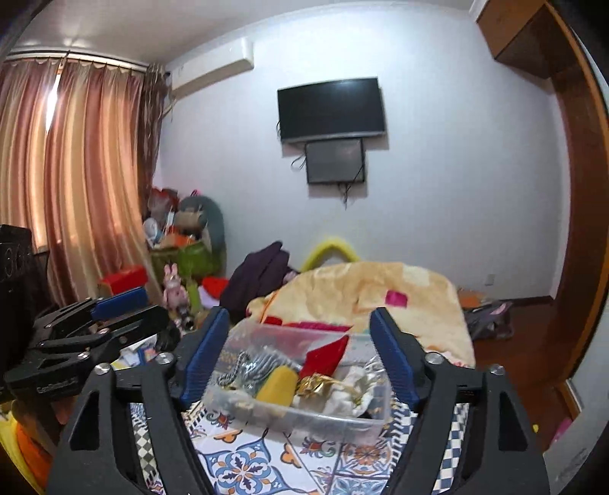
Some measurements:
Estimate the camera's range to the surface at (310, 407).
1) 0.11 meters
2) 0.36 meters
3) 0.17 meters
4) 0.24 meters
4)

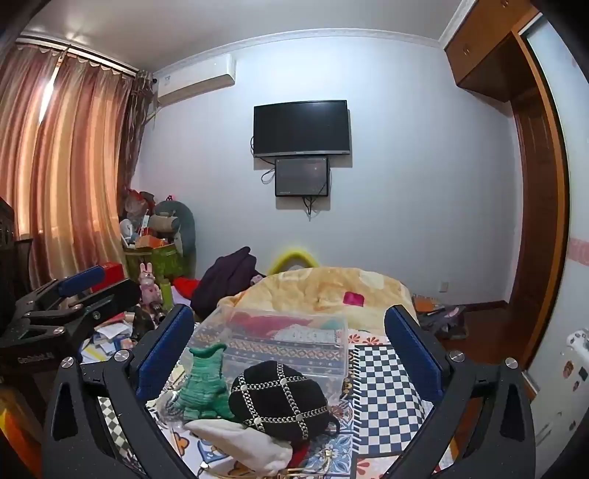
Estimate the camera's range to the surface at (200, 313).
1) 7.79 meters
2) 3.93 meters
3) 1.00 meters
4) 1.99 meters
3)

